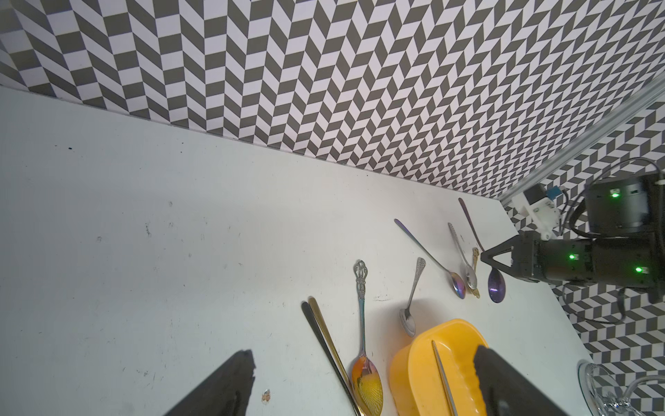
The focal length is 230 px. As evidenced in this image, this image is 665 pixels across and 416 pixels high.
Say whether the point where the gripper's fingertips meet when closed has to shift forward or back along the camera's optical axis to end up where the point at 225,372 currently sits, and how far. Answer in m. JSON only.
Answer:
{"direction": "back", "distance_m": 0.022}

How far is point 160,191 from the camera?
32.9 cm

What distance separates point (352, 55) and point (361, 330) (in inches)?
15.93

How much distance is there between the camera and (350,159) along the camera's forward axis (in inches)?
21.81

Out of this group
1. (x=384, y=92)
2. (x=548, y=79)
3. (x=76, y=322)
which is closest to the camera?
(x=76, y=322)

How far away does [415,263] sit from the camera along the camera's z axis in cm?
48.7

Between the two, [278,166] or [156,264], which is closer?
[156,264]

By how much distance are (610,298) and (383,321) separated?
68.3 cm

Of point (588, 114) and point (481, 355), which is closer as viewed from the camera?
point (481, 355)

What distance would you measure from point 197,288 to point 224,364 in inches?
10.25

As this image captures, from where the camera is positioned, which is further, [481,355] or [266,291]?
[266,291]

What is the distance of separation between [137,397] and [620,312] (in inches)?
38.20

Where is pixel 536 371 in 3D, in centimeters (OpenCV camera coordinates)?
(37.9, 28.6, 47.9)

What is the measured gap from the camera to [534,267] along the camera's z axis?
33.8cm

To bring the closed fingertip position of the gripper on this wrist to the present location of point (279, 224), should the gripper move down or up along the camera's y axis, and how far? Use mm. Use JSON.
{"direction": "up", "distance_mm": 47}

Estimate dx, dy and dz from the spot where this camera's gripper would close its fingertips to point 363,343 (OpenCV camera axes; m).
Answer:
(0.016, 0.114, 0.246)

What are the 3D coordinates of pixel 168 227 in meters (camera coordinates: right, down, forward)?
(-0.243, 0.007, 0.309)

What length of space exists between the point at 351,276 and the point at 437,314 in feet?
0.594

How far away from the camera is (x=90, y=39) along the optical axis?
0.294 m

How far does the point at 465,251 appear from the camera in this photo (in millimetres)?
590

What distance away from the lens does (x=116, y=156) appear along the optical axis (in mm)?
328

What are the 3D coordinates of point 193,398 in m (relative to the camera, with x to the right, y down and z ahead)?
(-0.045, 0.046, 0.065)

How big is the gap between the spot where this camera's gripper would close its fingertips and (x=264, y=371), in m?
0.234

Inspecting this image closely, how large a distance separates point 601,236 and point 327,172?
1.443ft

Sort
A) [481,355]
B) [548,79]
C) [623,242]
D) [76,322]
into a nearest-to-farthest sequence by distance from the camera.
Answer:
[481,355]
[76,322]
[623,242]
[548,79]

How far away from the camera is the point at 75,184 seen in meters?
0.289

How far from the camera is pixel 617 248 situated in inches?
10.75
